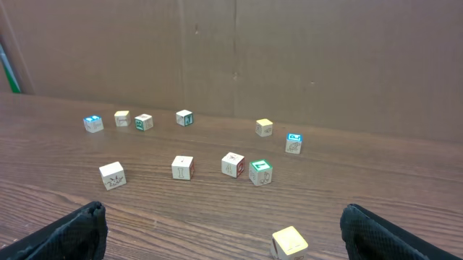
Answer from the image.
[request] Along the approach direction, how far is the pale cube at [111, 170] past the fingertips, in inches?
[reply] 9.5 in
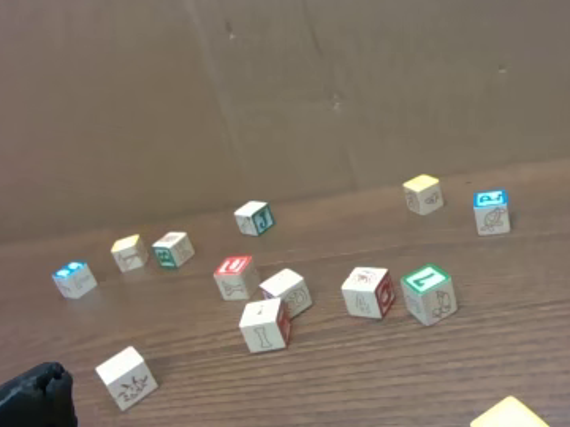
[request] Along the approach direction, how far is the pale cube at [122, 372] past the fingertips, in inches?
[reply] 8.9 in
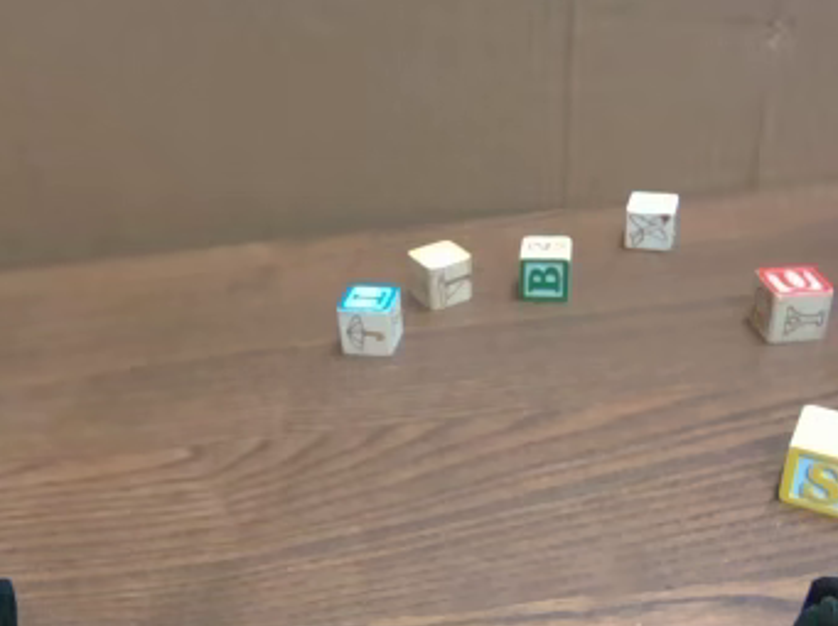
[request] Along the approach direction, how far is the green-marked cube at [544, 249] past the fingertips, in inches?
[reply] 15.6 in
